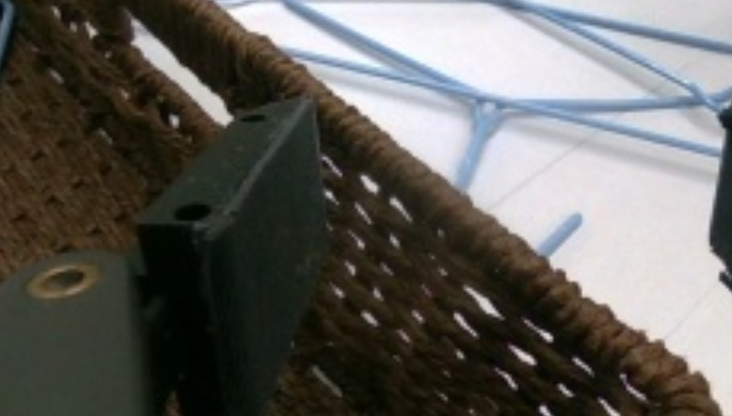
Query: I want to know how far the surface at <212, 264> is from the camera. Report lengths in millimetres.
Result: 80 millimetres
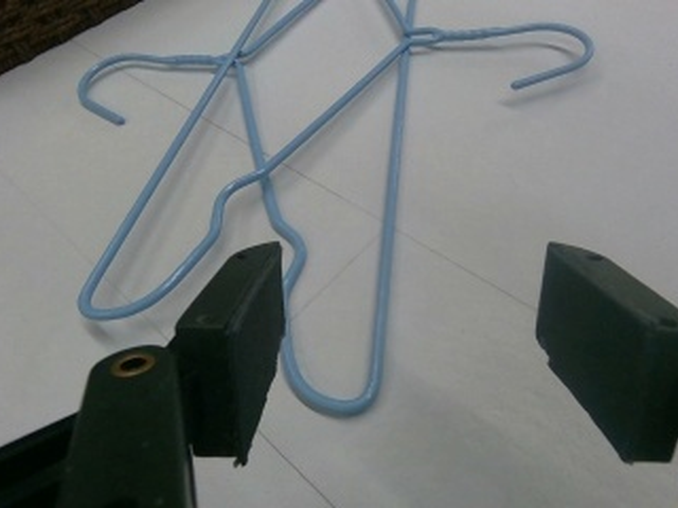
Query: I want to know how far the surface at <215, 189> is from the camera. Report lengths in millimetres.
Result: 223 millimetres
